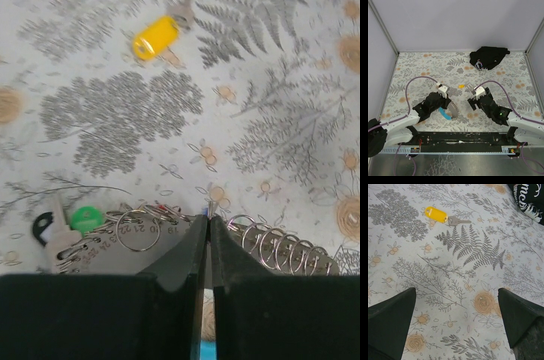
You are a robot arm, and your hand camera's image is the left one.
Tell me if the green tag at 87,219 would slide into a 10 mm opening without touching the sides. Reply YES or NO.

NO

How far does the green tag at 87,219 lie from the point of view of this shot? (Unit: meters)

0.214 m

